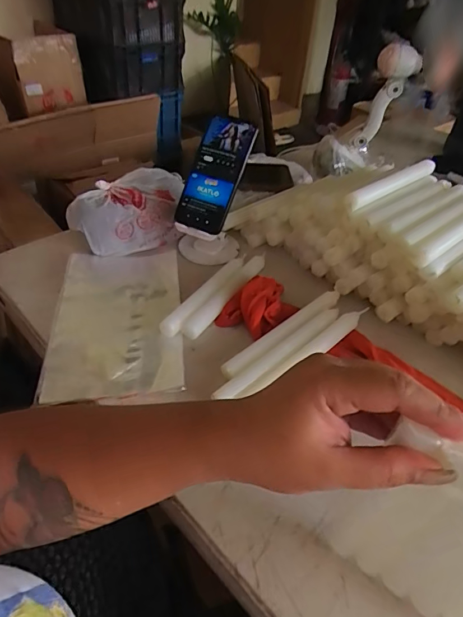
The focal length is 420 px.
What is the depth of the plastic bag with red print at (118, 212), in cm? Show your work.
Edges: (66, 222), (184, 185)
True size ≈ 18.8 cm
Size in pixels = sqrt((184 - 66)^2 + (222 - 185)^2) = 124 px
Depth = focal length * true size / size in pixels = 420 * 18.8 / 124 = 63.7 cm
